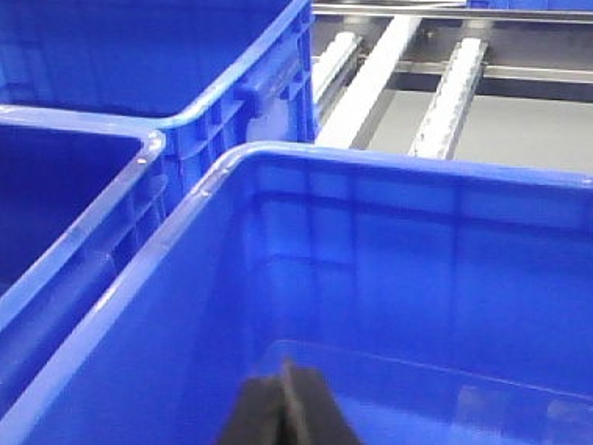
The point at [224, 116] has a depth from the camera of 59 cm.
From the camera's viewpoint, the farther of the point at [564, 309] and the point at [133, 387] is the point at [564, 309].
Along the camera's viewing axis, the point at [302, 323] is 55 cm out.
Of the point at [495, 361] and the point at [122, 401], the one farther from the camera is the point at [495, 361].
Along the camera's viewing axis, the point at [265, 173] is 49 cm out.
The vector from the point at [224, 116] to the point at [265, 173] has a length of 12 cm.
A string stretched from the point at [564, 309] to the point at [122, 401] would measure 27 cm.
The straight-line distance between the point at [495, 361] and the point at [133, 387] is 25 cm.
